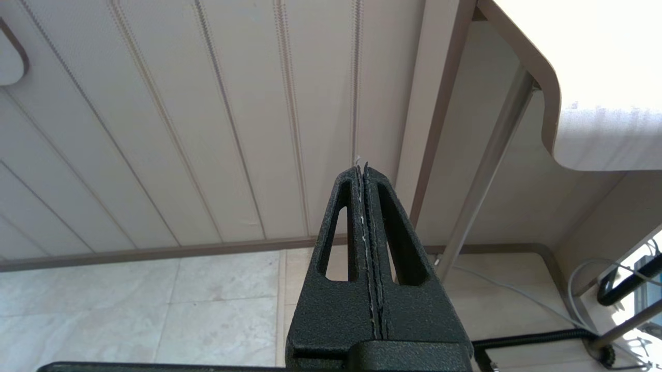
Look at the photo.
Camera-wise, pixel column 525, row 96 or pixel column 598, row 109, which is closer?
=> Pixel column 598, row 109, by the look of it.
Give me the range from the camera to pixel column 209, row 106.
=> Estimated at 66.9 centimetres.
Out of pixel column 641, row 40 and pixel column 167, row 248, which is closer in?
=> Pretty sure it's pixel column 641, row 40.
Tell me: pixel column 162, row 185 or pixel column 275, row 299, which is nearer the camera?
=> Pixel column 162, row 185 is closer to the camera.
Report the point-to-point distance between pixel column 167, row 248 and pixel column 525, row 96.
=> It comes to 105.4 centimetres.
